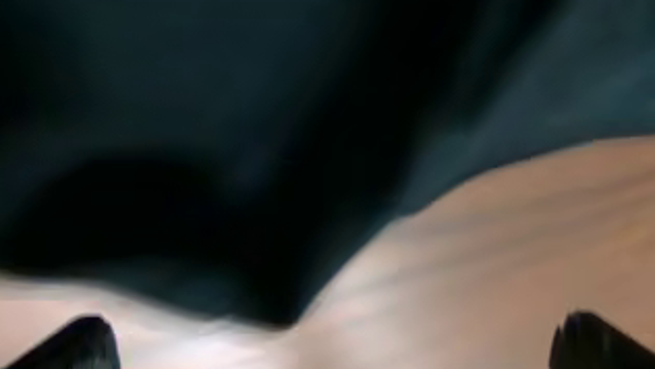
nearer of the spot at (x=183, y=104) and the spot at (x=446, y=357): the spot at (x=183, y=104)
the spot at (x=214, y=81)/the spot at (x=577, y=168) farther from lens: the spot at (x=577, y=168)
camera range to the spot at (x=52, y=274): 14.0 centimeters
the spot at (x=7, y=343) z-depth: 14.9 centimeters
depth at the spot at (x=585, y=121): 15.7 centimeters
